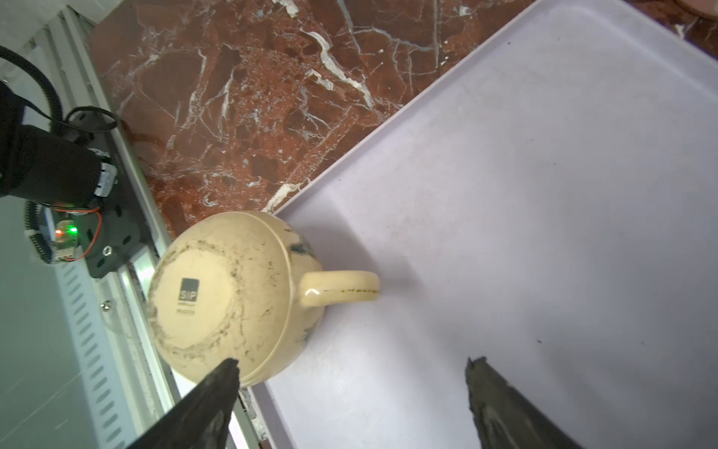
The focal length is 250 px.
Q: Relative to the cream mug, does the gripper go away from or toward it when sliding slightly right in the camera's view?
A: away from
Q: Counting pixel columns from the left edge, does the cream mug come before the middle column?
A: yes
